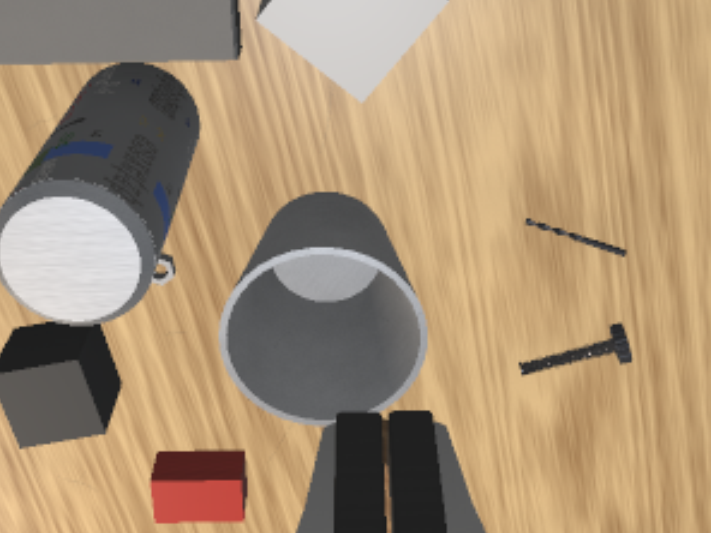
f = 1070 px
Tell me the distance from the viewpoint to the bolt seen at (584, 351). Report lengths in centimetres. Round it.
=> 51 centimeters
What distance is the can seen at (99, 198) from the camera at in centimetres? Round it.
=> 34 centimeters
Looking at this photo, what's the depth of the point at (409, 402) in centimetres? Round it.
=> 53 centimeters
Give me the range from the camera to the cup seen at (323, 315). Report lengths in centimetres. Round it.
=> 49 centimeters
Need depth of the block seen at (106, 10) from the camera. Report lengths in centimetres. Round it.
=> 42 centimeters
